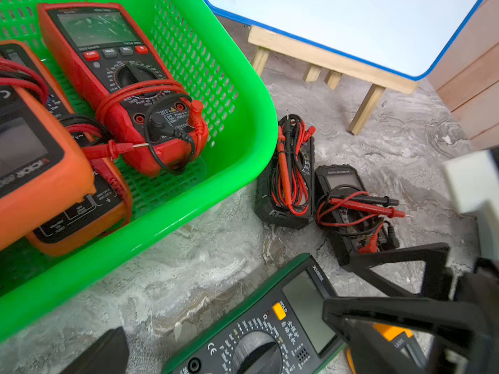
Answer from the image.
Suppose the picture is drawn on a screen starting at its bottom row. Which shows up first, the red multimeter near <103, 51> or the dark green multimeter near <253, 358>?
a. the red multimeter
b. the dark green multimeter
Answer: b. the dark green multimeter
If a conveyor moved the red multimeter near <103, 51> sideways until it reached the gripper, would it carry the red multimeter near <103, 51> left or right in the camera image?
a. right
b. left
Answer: a. right
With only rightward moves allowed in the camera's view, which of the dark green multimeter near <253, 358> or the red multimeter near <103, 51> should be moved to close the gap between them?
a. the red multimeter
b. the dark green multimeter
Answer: a. the red multimeter
